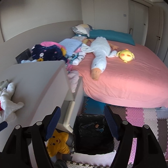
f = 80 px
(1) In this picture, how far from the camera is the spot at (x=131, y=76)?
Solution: 26.6in.
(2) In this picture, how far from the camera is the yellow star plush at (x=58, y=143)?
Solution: 23.4in.
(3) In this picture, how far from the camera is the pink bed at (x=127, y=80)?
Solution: 26.5in.
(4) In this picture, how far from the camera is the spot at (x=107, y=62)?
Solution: 32.7in.
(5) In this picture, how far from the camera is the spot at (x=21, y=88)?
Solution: 9.3in.
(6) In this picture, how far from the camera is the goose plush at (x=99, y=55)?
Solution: 30.0in.
